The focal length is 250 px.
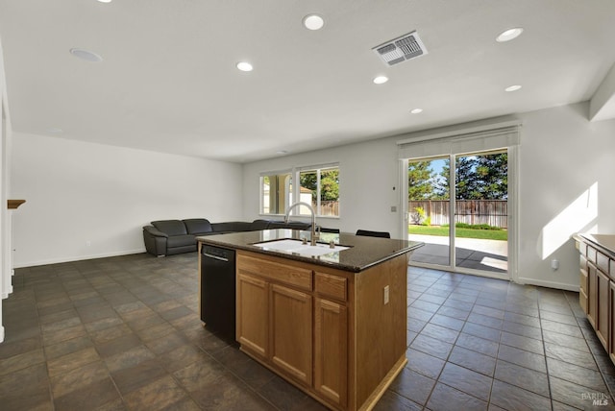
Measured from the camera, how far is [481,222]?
4.27m

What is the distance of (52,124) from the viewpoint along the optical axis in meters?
4.27

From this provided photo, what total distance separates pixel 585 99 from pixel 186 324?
5.66 meters

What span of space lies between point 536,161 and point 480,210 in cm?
103

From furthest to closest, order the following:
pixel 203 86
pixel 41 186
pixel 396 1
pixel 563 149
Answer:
pixel 41 186, pixel 563 149, pixel 203 86, pixel 396 1

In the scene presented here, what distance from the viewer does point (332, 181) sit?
242 inches

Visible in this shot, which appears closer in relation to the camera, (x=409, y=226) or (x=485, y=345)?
(x=485, y=345)

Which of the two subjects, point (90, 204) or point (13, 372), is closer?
point (13, 372)

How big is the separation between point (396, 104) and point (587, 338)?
314 centimetres

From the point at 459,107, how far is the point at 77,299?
19.0 ft

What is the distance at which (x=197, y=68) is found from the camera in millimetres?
2529

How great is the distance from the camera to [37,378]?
179 cm

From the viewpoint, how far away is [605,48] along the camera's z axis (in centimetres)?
218

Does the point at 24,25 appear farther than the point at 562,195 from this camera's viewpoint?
No

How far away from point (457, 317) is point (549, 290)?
1.93m

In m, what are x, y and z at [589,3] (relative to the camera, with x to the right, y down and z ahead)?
(1.91, -1.37, 1.69)

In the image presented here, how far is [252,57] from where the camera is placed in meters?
2.32

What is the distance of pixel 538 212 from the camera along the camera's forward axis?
3689 millimetres

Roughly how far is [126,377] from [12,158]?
5.62 meters

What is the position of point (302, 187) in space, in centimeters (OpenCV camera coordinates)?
(-14, -49, 684)

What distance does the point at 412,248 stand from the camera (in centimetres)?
189

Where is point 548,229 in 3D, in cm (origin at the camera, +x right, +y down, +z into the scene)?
(350, 36, 362)

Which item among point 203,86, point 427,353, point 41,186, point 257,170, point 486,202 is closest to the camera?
point 427,353
